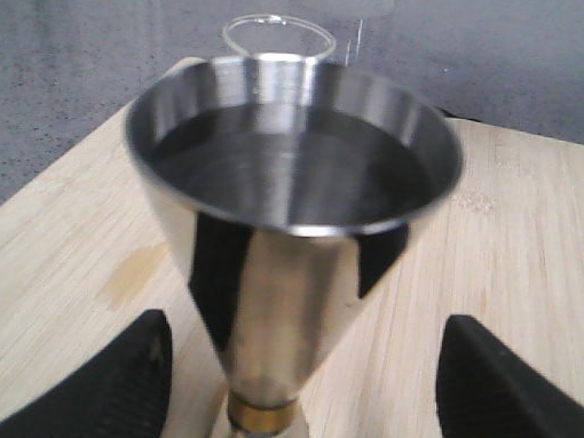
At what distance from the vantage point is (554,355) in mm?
201

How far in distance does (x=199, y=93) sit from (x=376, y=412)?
0.408ft

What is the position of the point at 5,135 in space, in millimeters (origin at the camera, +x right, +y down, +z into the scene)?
(-151, -44, 304)

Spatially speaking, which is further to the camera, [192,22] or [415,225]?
[192,22]

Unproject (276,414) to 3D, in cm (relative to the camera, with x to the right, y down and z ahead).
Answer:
(-0.3, 3.8, 11.1)

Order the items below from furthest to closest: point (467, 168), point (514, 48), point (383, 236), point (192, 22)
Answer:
1. point (514, 48)
2. point (192, 22)
3. point (467, 168)
4. point (383, 236)

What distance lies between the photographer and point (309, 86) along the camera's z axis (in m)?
0.095

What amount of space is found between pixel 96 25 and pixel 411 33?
0.263 m

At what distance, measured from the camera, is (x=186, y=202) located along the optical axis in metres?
0.063

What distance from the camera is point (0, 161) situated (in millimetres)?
286

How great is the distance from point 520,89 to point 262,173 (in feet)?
1.257

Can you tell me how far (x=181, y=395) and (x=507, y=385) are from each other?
0.113m

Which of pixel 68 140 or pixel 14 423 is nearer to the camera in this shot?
pixel 14 423

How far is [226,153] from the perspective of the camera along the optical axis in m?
0.093

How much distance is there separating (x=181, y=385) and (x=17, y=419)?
0.105 m

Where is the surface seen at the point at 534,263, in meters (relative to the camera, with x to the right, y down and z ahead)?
(0.102, 0.019, 0.238)

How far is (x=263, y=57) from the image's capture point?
0.303 ft

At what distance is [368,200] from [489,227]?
0.584ft

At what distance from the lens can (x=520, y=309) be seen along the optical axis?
21.6 centimetres

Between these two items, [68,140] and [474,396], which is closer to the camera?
[474,396]

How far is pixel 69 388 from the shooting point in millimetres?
83

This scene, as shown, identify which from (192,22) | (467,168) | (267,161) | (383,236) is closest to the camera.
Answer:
(383,236)

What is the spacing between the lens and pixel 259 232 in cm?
6.2
